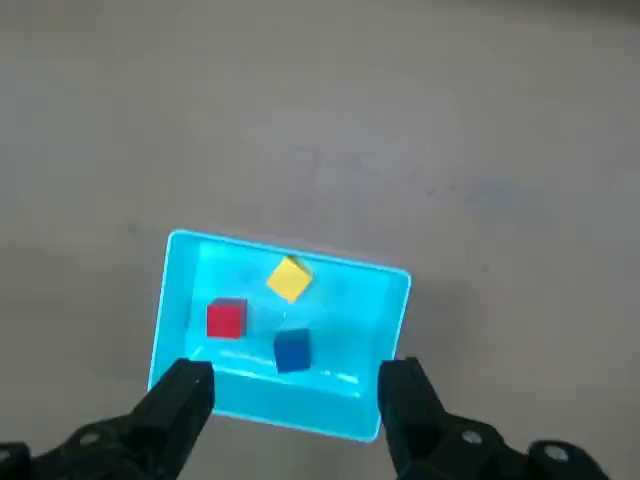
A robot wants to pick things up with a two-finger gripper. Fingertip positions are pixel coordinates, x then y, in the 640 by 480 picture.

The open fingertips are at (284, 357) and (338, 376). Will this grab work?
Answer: No

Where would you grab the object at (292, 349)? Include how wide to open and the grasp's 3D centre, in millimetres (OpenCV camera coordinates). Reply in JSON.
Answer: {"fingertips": [[271, 350], [316, 348]], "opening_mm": 69, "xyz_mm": [-44, 160, 589]}

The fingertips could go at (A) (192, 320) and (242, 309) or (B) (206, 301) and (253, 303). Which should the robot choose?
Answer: B

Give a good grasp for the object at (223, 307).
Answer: [[205, 309], [253, 323]]

